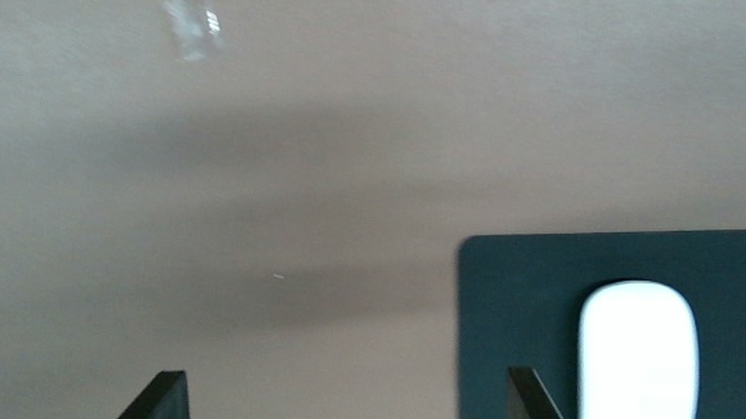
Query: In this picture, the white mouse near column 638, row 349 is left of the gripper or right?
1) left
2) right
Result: 2)
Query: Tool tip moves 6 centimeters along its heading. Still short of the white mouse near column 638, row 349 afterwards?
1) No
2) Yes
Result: 2)
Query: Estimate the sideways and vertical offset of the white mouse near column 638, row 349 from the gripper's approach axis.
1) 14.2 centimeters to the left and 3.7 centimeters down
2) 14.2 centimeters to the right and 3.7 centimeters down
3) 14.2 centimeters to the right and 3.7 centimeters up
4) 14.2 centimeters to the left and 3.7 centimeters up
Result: 2)
